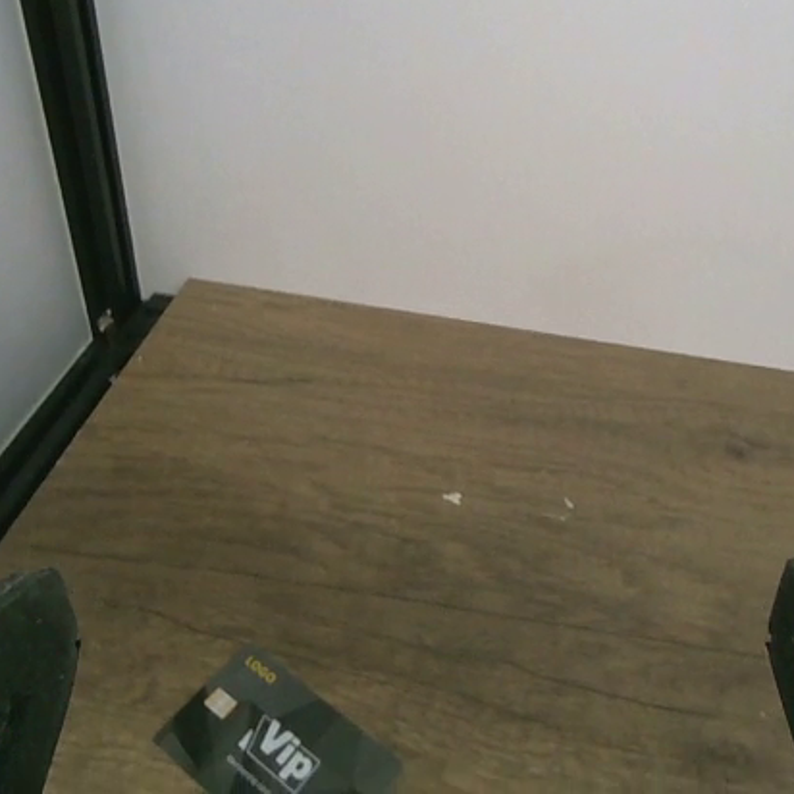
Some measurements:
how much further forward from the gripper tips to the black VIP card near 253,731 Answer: Estimated 13.4cm.
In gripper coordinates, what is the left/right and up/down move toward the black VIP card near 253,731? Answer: The gripper should go 6.7cm left and 19.7cm down.
